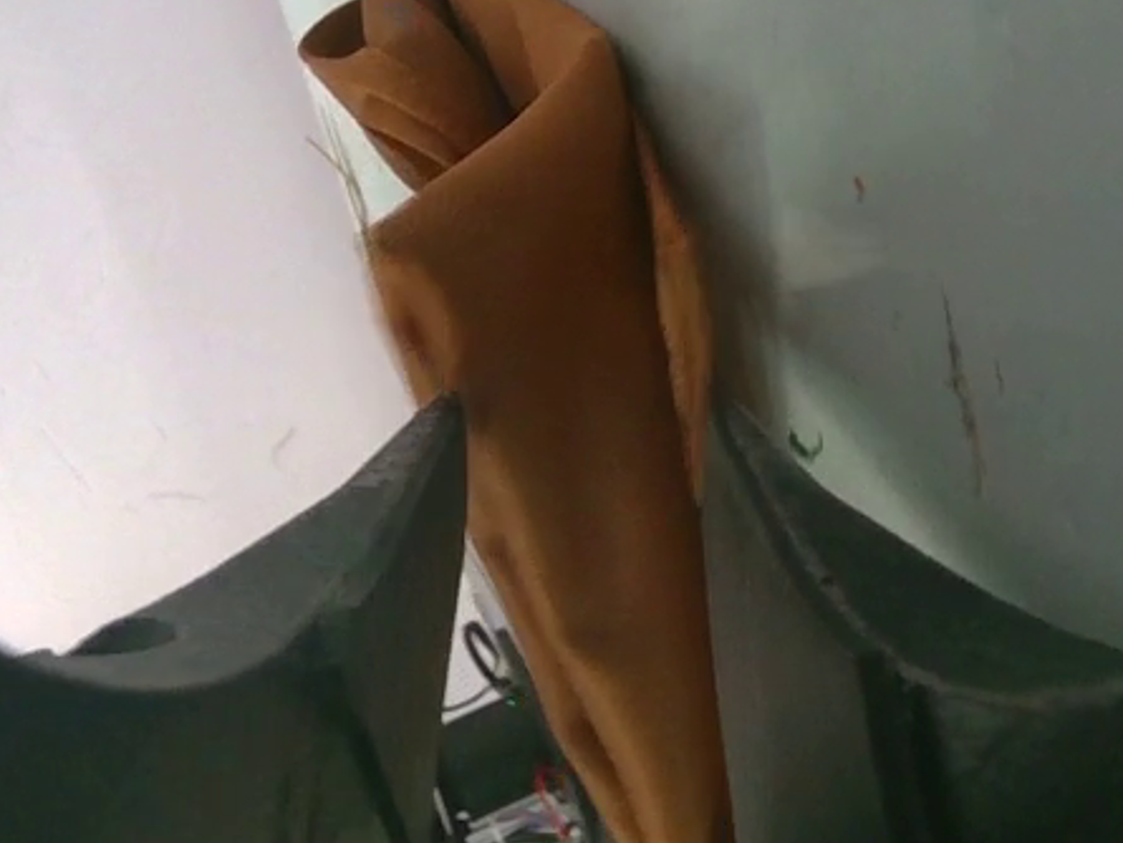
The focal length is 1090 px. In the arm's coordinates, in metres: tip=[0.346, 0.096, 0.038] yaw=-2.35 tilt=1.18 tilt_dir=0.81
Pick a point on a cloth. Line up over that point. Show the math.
Cloth: at (536, 276)
Where the gripper would land: (775, 346)
Offset right in the picture: about -0.026 m
Offset up in the picture: about -0.002 m
Picture right, in the arm's axes = (cos(yaw), sin(yaw)) = (cos(-2.35), sin(-2.35)) = (-0.703, -0.711)
Picture up, in the arm's axes = (-sin(yaw), cos(yaw)) = (0.711, -0.703)
Move = offset right * picture right + offset up * picture up = -0.026 * (-0.703, -0.711) + (-0.002) * (0.711, -0.703) = (0.017, 0.020) m
Target = tip + move = (0.346, 0.096) + (0.017, 0.020) = (0.363, 0.116) m
Length of the move = sqrt(0.017^2 + 0.020^2) = 0.026 m
Lined up to begin with (within 0.02 m)? 0.026 >= 0.02, so no
